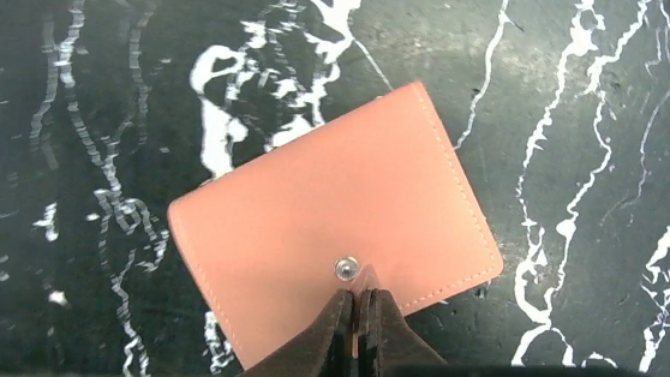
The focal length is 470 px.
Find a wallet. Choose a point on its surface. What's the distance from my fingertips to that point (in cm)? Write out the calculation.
Where the fingertips would meet: at (359, 298), depth ≈ 14.9 cm
Wallet: at (364, 203), depth ≈ 16.4 cm
Forward = object depth - fingertip depth = 16.4 - 14.9 = 1.5 cm
Right of the fingertips ≈ 0.1 cm
Down from the fingertips ≈ -3.1 cm
Distance = √(forward² + right² + down²) = √(1.5² + 0.1² + (-3.1)²) = 3.4 cm
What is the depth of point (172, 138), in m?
0.185
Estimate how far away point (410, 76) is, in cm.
17.5
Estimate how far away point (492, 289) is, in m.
0.195
